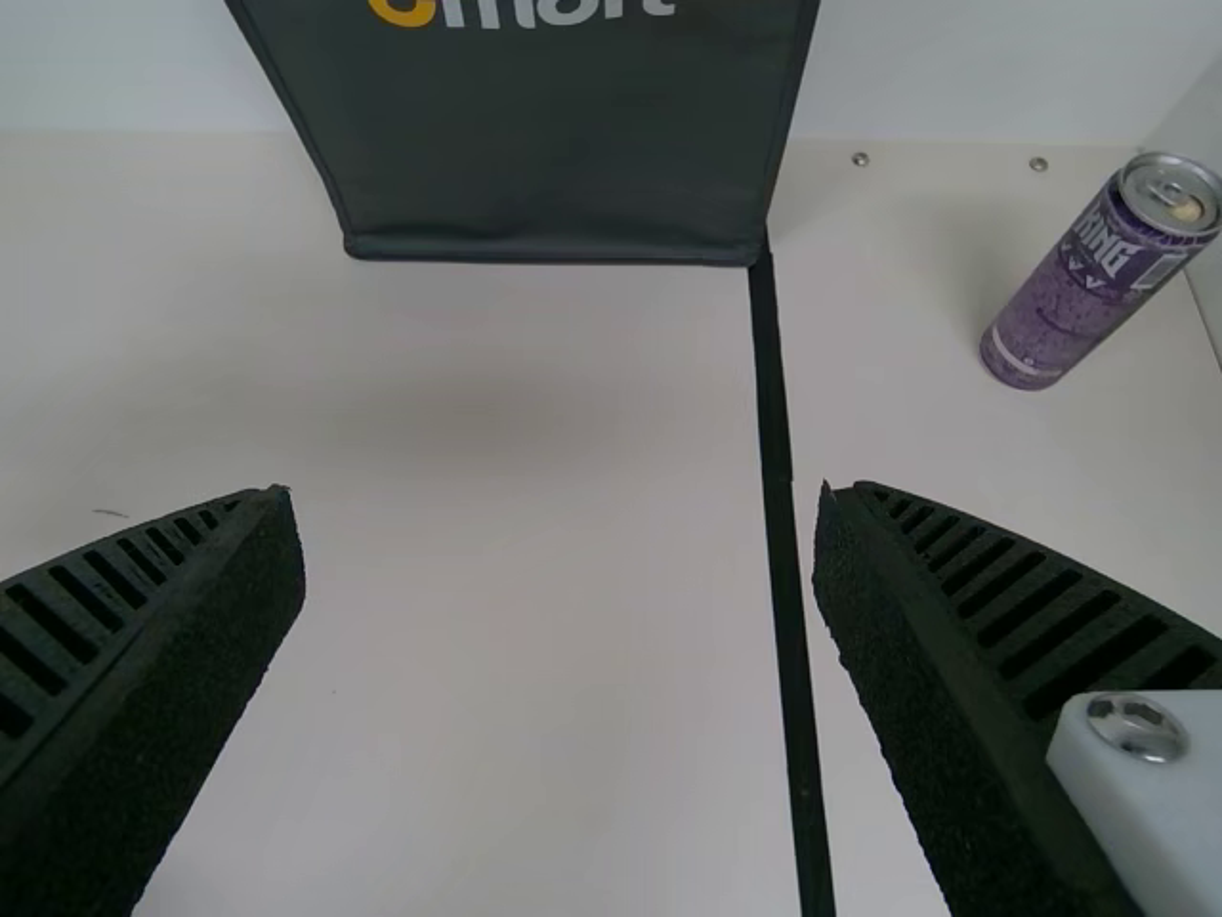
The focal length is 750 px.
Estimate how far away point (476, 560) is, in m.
0.45
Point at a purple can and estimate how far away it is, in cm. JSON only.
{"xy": [1093, 289], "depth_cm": 40.5}
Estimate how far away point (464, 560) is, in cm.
44.8
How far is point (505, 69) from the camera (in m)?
0.41
